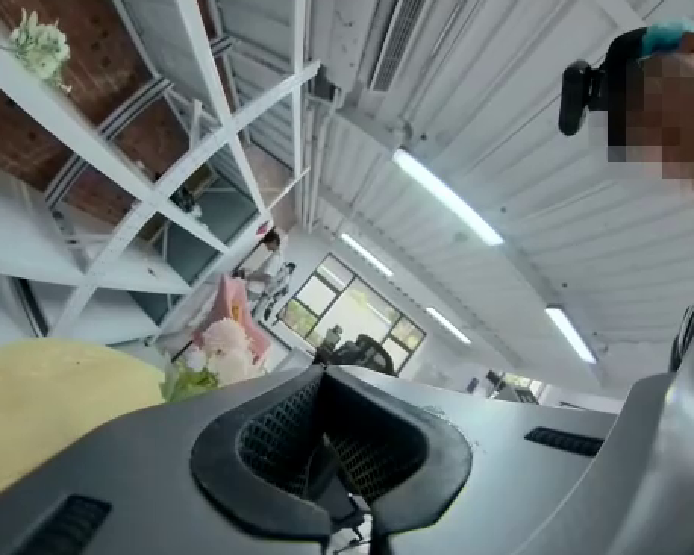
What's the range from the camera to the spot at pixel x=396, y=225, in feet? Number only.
11
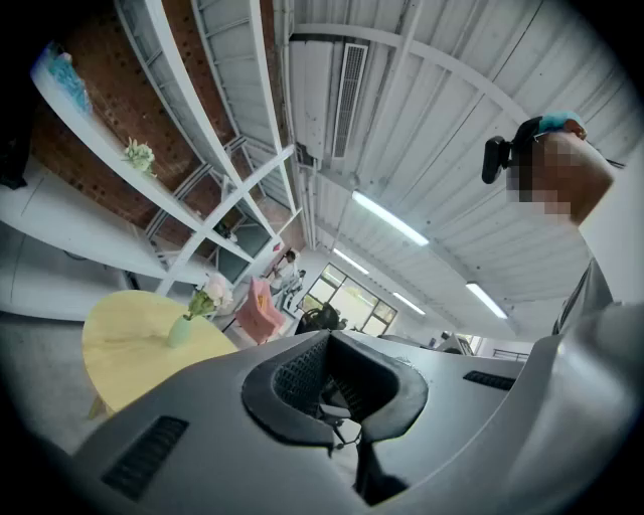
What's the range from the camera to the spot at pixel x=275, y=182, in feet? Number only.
5
